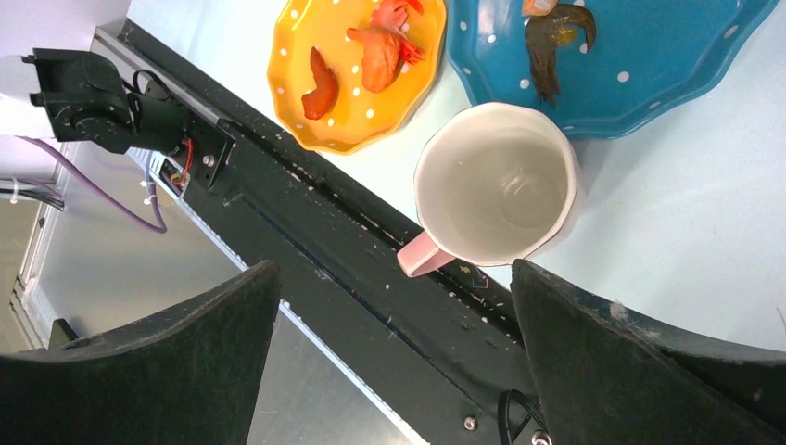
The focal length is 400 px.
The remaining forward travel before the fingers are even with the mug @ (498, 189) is 12.4 cm.
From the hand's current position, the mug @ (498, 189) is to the right.
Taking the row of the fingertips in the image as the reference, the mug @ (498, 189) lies above it.
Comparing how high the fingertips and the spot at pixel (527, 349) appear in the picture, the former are higher.
